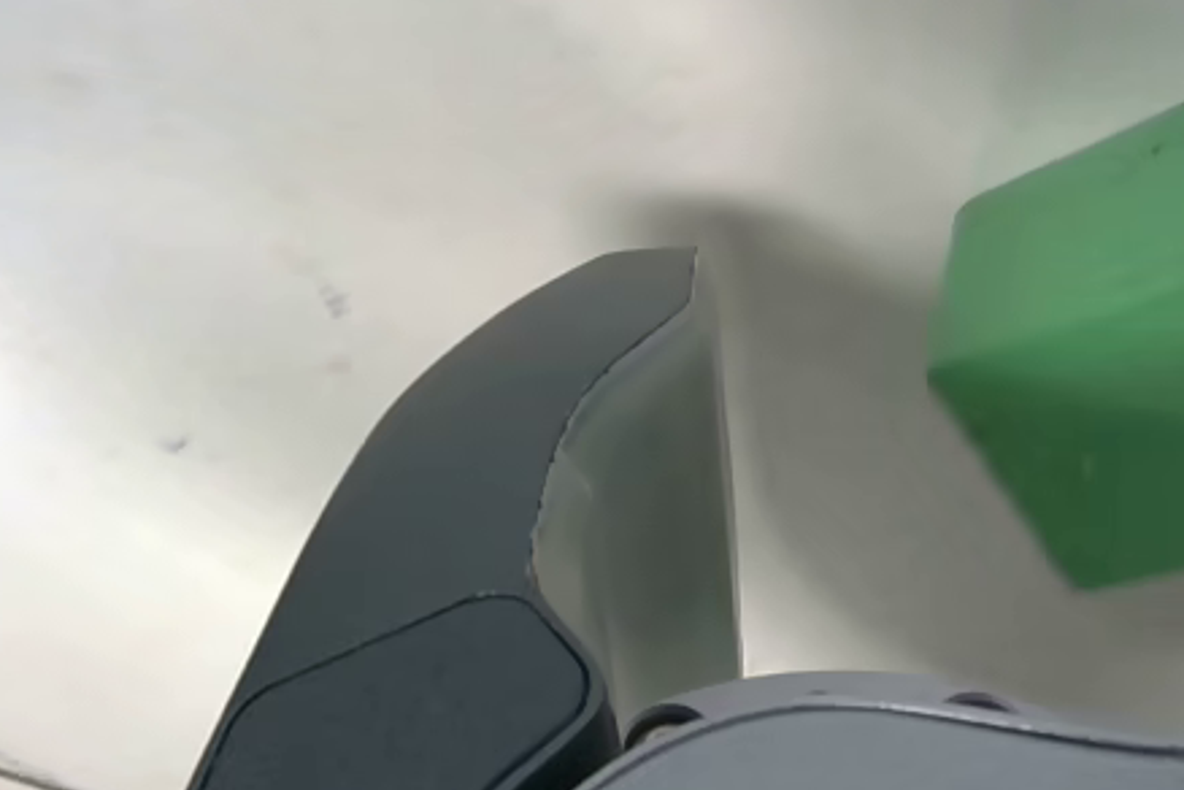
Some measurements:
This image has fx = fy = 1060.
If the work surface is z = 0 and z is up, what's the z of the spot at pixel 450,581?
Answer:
It's 92 millimetres up.
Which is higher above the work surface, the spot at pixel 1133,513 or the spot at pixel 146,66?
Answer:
The spot at pixel 1133,513 is higher.
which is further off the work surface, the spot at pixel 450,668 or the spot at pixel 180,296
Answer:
It's the spot at pixel 450,668.
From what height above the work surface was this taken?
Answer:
It's 134 millimetres up.
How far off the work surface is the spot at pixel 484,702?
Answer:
Its height is 101 millimetres.
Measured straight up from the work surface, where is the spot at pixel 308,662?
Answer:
Its height is 100 millimetres.
